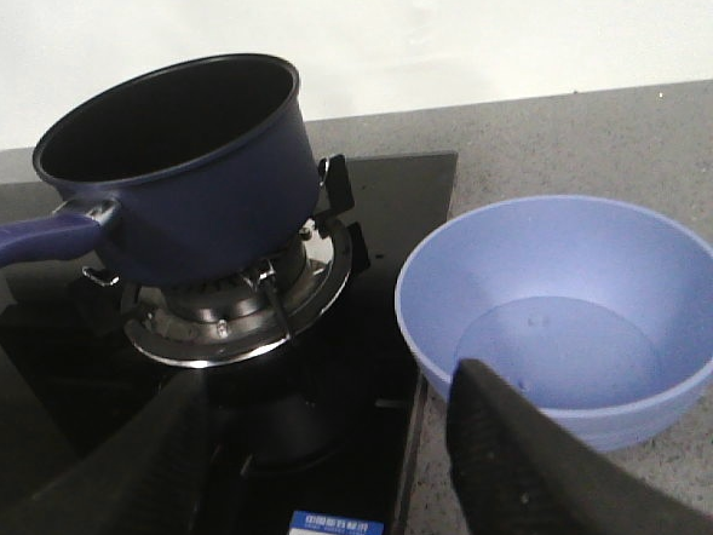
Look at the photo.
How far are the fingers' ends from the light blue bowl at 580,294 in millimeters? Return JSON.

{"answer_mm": 268}

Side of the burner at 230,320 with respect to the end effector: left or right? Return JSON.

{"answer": "left"}

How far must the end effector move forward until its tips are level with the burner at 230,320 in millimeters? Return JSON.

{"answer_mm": 261}

